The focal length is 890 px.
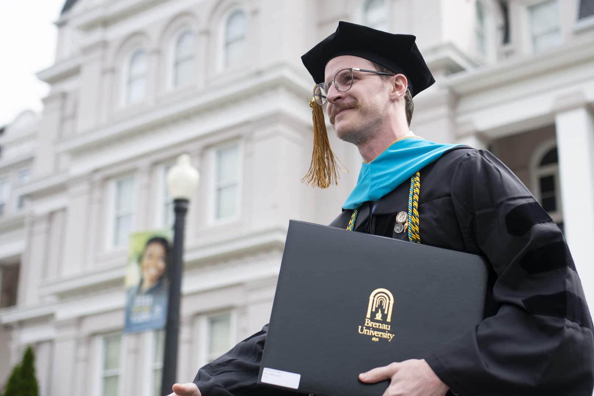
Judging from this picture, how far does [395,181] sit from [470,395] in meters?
0.89

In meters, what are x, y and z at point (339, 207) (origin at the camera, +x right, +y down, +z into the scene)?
(1.05, 0.24, 22.05)

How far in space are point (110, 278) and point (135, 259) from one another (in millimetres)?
9514

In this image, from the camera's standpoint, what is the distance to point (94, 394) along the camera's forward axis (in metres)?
24.7

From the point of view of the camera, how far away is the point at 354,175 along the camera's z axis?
22528 millimetres

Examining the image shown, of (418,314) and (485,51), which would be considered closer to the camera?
(418,314)

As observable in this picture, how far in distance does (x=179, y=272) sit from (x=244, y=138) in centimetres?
1192

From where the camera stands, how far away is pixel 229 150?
2412 centimetres

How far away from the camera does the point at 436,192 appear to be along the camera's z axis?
10.1 feet

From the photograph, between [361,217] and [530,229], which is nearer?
[530,229]

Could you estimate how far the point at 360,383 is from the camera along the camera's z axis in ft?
8.56

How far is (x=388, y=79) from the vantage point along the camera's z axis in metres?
3.46

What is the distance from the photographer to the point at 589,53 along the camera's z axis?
775 inches

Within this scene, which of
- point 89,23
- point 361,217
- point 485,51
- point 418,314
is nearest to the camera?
point 418,314

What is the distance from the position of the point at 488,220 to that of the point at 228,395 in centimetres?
108

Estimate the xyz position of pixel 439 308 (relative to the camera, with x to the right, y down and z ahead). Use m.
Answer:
(0.44, 0.35, 2.74)

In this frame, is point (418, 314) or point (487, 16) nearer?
point (418, 314)

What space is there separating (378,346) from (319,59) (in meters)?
1.35

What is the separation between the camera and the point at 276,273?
2167cm

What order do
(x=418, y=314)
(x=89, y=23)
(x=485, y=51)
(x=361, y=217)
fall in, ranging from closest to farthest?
(x=418, y=314) < (x=361, y=217) < (x=485, y=51) < (x=89, y=23)

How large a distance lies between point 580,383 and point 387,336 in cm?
60

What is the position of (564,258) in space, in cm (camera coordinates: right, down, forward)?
(84, 19, 274)

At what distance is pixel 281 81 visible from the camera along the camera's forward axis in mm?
22884
